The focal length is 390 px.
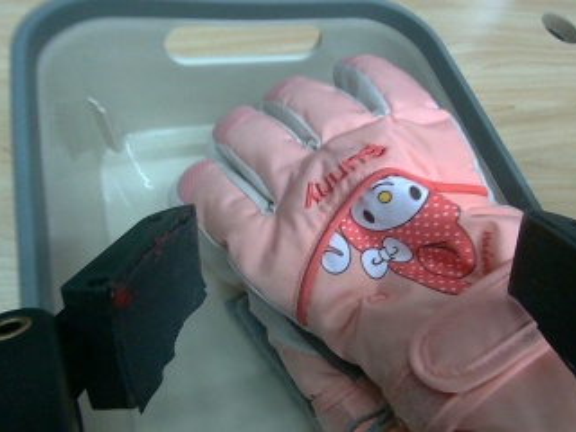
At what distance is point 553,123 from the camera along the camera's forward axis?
0.33m

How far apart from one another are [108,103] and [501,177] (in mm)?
201

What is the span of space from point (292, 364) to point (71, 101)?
152 mm

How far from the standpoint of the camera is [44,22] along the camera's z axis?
0.525 ft

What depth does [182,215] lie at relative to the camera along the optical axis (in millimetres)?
93

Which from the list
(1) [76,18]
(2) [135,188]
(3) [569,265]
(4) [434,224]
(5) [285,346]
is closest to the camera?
(3) [569,265]

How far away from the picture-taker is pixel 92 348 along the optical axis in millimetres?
67

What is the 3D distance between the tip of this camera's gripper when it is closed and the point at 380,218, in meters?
0.01

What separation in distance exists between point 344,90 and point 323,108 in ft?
0.06

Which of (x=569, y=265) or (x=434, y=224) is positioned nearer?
(x=569, y=265)

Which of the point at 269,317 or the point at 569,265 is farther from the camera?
the point at 269,317

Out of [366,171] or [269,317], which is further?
[269,317]

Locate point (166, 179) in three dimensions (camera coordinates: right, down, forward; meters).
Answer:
(-0.070, -0.021, 0.232)

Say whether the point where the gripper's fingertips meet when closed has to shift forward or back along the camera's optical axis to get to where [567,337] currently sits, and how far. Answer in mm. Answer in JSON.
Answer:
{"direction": "back", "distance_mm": 43}

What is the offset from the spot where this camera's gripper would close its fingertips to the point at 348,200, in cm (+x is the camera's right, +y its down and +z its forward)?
(0.0, -1.2, 1.2)

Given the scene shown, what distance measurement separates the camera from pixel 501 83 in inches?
13.56

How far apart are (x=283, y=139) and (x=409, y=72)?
116mm

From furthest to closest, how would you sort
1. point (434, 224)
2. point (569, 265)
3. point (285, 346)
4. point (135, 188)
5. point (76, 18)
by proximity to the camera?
point (135, 188), point (76, 18), point (285, 346), point (434, 224), point (569, 265)

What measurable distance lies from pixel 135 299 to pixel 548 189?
327 millimetres

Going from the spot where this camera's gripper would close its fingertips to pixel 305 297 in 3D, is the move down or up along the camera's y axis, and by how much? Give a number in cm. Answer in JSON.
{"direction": "down", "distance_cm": 1.8}

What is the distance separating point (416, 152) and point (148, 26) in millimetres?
139

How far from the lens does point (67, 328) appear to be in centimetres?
6.7

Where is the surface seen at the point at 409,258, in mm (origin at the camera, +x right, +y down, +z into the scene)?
(38, 13, 119)

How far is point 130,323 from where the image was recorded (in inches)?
2.74

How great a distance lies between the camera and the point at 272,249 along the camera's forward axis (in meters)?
0.13

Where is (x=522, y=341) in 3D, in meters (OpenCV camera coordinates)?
(0.052, 0.028, 0.082)

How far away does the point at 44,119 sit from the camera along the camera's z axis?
154 mm
